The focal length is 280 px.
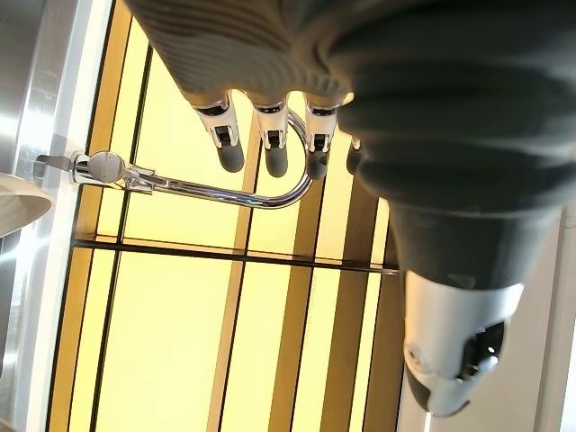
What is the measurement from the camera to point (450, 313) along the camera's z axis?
63 mm

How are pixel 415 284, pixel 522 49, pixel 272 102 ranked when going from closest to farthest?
pixel 522 49 < pixel 415 284 < pixel 272 102

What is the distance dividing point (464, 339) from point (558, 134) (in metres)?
0.046

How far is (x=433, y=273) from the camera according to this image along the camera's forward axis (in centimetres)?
6.2

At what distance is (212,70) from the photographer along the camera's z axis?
83 mm

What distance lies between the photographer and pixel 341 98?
0.101 m

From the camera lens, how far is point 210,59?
78mm

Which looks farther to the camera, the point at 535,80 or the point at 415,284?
the point at 415,284

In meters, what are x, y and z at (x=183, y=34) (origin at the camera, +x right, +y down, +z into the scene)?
(-0.028, -0.049, 0.070)

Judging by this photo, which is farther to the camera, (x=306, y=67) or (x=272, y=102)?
(x=272, y=102)

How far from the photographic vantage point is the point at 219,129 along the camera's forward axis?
15.5 centimetres

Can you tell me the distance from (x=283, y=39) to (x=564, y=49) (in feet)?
0.175

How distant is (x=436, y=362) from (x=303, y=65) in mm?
80

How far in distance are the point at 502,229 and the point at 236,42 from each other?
7.3 centimetres

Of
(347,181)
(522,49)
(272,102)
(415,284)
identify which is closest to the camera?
(522,49)

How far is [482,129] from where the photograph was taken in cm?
4.6

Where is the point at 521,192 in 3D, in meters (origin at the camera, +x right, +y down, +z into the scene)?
(0.041, -0.007, 0.050)

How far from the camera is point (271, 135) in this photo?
0.176 metres

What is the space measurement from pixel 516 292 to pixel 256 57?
85 mm

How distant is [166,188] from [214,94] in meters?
0.390

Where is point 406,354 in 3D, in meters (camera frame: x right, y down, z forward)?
(0.030, 0.032, 0.074)

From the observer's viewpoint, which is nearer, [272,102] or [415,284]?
[415,284]

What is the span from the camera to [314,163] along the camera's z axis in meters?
0.213
